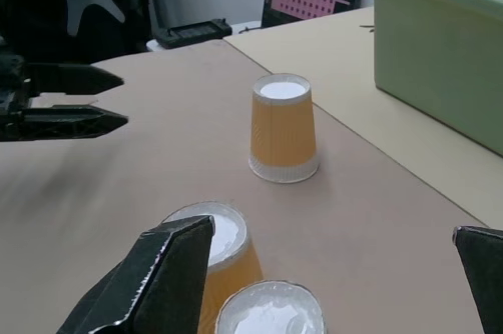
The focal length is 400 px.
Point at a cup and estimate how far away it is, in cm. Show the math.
Position in the image: (285, 156)
Endpoints: (284, 74), (284, 182)
Apparent size = 182 - 74 = 108 px
Actual size ≈ 10.0 cm
Distance = focal length × actual size / apparent size = 400 × 10.0 / 108 = 37.0 cm
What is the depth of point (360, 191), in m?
0.39
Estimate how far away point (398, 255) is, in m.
0.33
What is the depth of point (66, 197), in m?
0.35
